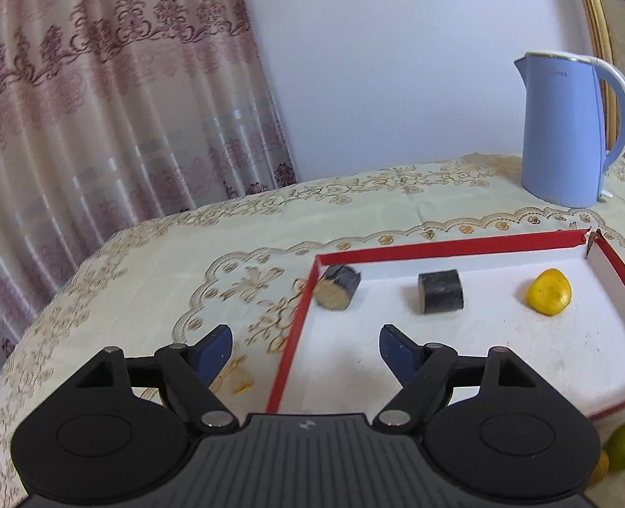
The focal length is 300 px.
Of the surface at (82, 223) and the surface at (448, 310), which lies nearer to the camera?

The surface at (448, 310).

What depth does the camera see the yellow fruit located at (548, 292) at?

7.8 in.

